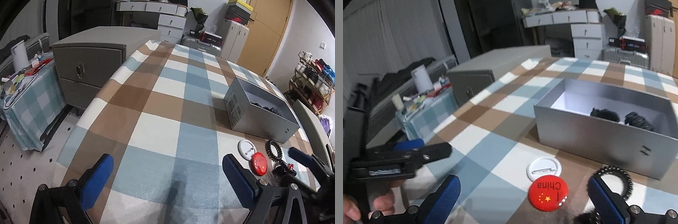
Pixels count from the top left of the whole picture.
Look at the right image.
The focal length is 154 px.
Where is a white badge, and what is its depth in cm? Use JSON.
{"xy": [544, 169], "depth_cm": 18.0}
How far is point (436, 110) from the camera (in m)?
0.758
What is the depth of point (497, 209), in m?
0.153
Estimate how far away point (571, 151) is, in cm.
19.4
